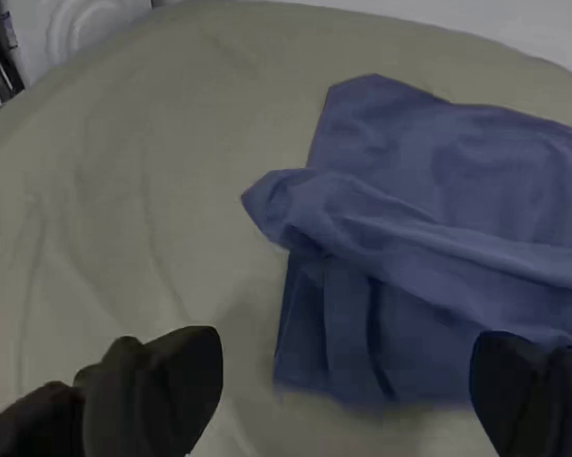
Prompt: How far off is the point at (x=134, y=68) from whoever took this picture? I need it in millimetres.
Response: 405

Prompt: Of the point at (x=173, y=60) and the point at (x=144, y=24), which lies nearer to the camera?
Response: point at (x=173, y=60)

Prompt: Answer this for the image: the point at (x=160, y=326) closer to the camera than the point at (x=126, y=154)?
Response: Yes.

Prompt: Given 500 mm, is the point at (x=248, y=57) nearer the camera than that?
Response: Yes.

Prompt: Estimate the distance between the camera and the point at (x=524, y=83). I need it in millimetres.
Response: 379

